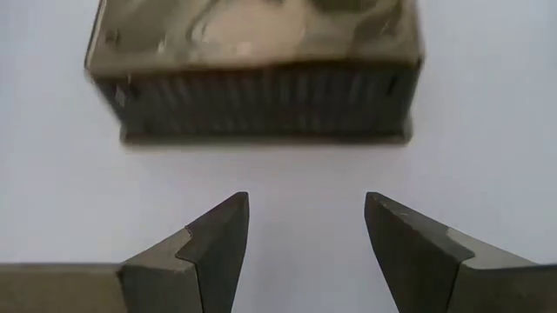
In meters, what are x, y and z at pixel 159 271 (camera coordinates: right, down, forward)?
(-0.020, 0.019, 0.046)

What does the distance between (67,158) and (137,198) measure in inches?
1.90

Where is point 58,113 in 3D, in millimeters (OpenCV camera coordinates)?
(-128, -26, 161)

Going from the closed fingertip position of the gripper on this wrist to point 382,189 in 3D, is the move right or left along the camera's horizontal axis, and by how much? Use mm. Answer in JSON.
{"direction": "right", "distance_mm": 39}

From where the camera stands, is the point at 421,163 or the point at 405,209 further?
the point at 421,163

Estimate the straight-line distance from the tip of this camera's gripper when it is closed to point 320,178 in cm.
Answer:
3.4

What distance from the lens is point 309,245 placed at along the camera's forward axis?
130mm

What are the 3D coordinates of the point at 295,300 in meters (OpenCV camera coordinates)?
(0.007, 0.062, 0.123)

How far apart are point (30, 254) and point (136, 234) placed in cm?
5.3

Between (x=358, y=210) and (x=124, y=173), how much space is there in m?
0.121

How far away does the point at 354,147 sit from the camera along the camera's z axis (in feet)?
0.474

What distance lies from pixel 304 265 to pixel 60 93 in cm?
17.0

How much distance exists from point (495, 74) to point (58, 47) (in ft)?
0.850

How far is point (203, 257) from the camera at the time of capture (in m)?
0.063

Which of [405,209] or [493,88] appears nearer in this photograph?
[405,209]

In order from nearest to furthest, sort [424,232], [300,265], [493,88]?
[424,232] < [300,265] < [493,88]

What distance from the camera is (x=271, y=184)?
5.55 inches

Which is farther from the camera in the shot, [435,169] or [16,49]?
[16,49]

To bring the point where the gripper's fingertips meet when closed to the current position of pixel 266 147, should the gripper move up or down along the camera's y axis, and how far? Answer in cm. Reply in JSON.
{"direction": "up", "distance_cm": 2.5}

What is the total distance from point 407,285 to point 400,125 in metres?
0.087

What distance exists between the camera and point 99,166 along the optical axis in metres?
0.149

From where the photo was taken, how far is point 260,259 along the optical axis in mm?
129

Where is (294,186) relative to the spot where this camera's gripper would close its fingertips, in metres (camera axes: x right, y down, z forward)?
(-0.003, -0.005, 0.030)

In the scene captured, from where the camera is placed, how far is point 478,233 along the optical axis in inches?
5.02

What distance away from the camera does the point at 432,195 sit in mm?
134

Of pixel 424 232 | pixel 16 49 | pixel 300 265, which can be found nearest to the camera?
pixel 424 232

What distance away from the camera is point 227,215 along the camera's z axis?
85 mm
